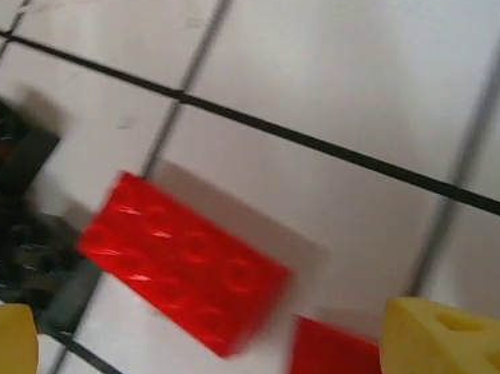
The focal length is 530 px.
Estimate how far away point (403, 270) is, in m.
0.156
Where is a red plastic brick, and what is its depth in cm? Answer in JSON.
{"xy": [210, 282], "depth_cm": 15.6}
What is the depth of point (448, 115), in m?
0.164
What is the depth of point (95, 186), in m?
0.207
